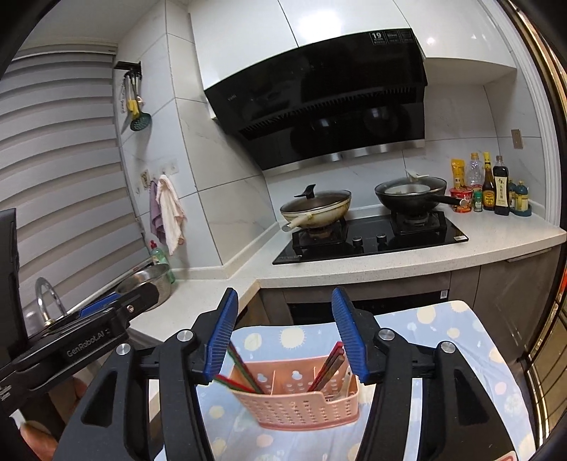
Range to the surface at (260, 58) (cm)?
64.9 centimetres

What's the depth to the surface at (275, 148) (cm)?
104.7 centimetres

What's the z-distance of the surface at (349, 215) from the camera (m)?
1.149 metres

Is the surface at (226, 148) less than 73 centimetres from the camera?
no

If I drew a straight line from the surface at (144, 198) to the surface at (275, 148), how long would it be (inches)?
27.2 inches

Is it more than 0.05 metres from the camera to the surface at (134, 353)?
yes

